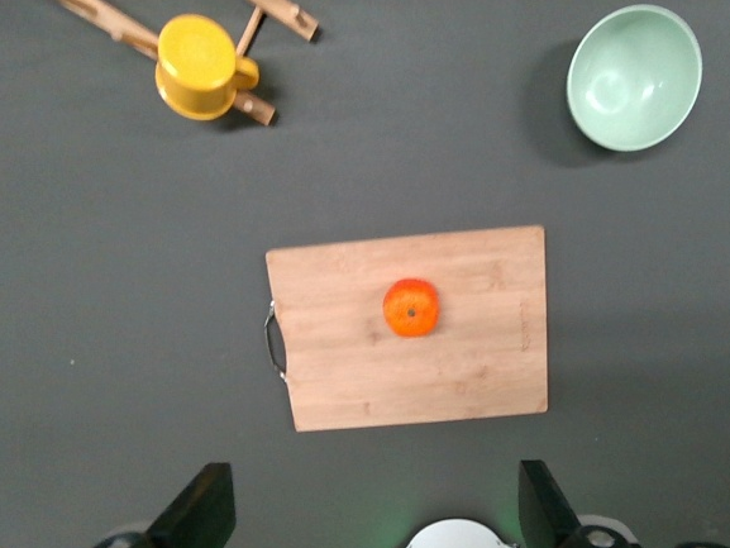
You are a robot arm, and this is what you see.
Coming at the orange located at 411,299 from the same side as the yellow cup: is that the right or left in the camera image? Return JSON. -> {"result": "left"}
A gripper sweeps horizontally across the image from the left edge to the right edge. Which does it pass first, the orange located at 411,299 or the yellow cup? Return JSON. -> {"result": "the yellow cup"}
